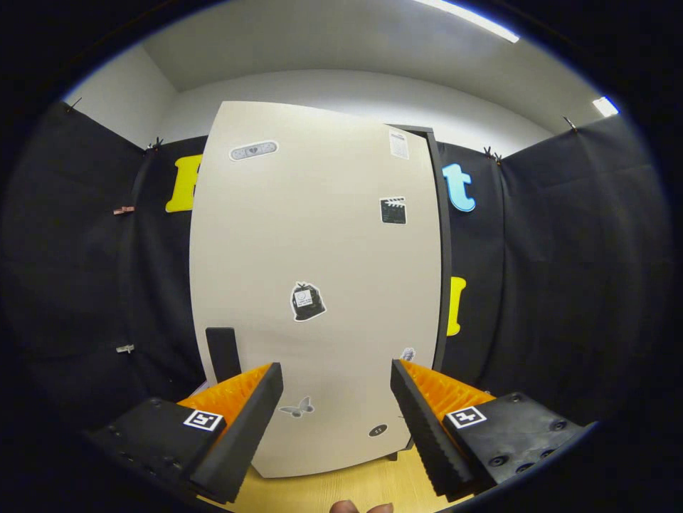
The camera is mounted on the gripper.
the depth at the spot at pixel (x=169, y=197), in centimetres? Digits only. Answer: 75.6
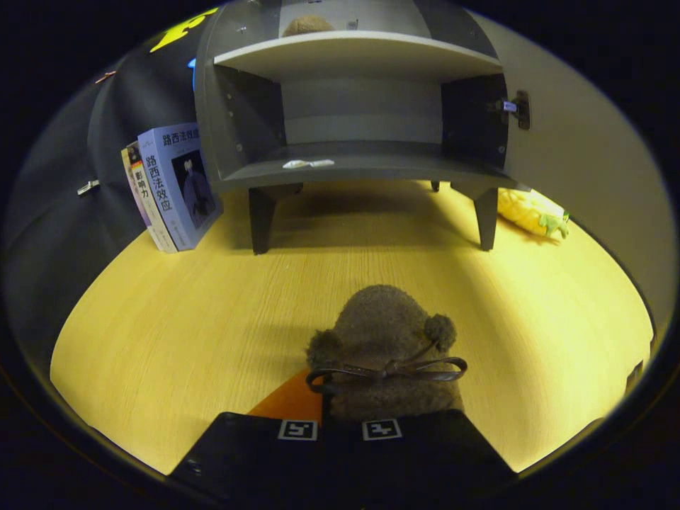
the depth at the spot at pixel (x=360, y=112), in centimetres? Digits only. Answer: 38.5
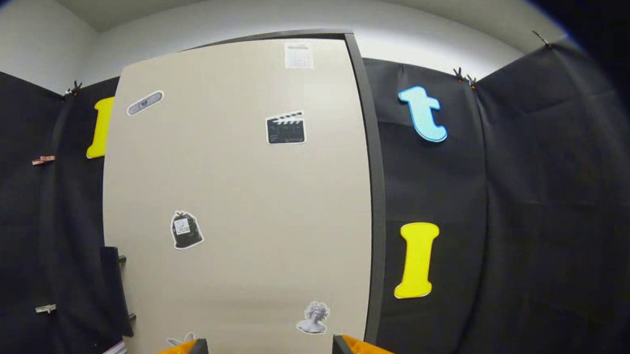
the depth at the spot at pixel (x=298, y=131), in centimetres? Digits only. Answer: 32.6
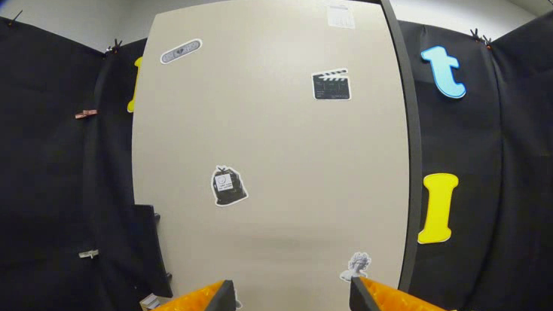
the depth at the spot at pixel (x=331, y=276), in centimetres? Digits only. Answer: 28.5
